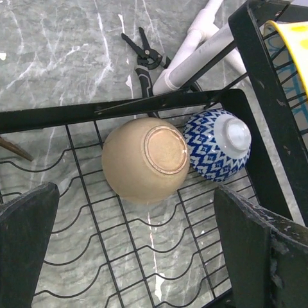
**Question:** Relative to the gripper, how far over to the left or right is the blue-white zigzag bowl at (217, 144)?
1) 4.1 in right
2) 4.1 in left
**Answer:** 1)

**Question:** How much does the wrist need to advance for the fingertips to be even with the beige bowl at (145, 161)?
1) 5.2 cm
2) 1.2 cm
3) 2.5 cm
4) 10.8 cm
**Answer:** 4)

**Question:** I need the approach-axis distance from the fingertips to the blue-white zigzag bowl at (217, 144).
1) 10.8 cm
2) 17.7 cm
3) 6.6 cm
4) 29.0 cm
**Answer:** 2)

